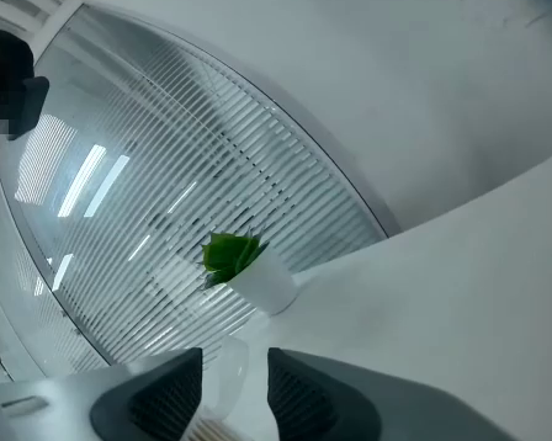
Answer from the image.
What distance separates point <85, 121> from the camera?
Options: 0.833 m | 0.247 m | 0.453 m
0.453 m
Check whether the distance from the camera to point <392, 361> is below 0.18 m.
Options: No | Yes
Yes
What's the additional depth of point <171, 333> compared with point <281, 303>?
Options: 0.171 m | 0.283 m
0.171 m
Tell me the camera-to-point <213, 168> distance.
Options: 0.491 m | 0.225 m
0.491 m
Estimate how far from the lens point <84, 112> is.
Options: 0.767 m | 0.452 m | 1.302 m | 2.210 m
0.452 m
